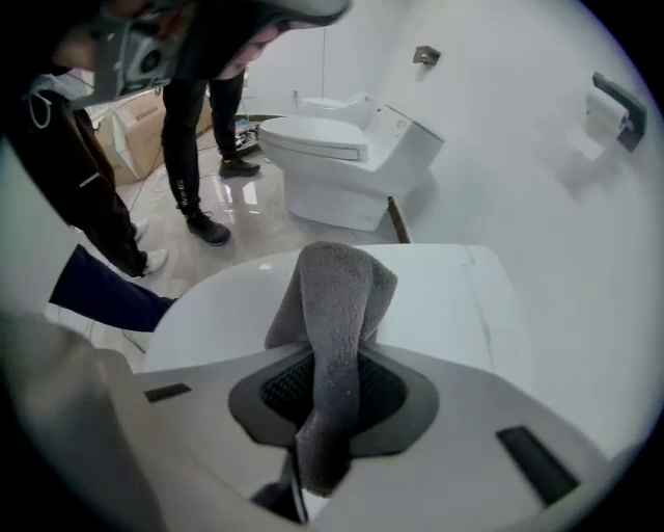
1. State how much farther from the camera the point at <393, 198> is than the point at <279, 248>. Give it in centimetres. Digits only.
28.7
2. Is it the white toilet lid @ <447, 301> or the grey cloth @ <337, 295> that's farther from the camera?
white toilet lid
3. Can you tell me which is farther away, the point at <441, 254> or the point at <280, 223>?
point at <280, 223>
